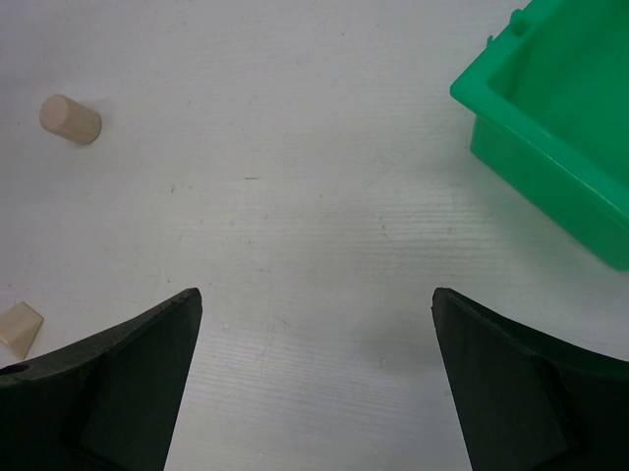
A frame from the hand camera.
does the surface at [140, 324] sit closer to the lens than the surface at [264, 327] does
yes
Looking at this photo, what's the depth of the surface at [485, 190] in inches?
approximately 8.4 inches
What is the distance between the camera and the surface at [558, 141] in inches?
approximately 5.4 inches
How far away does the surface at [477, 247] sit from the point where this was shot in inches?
approximately 8.4 inches
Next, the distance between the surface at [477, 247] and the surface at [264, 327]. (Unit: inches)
approximately 5.3 inches
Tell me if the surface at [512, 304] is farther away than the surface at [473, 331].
yes
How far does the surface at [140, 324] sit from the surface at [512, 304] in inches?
approximately 7.1 inches
